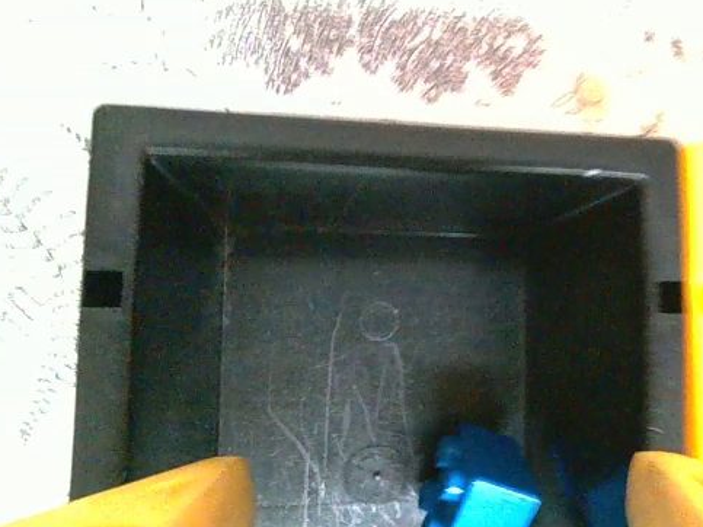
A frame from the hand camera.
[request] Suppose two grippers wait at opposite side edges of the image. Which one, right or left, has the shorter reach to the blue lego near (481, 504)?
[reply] right
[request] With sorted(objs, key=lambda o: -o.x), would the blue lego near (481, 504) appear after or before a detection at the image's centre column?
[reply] before
